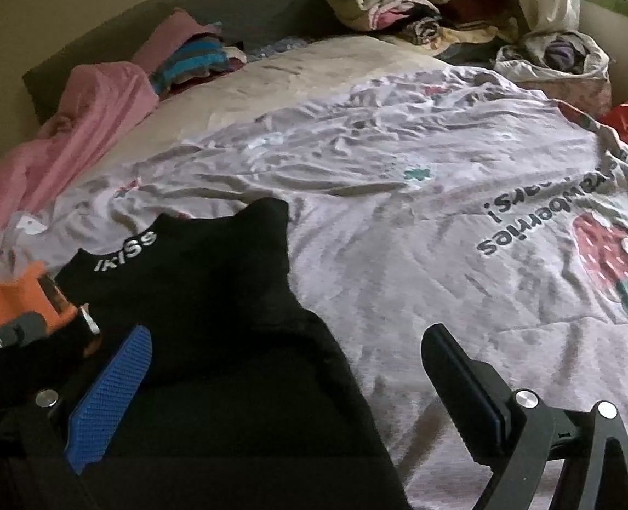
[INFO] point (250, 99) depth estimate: 86.8 cm.
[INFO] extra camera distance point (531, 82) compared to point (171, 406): 79.4 cm.
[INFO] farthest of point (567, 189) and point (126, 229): Point (126, 229).
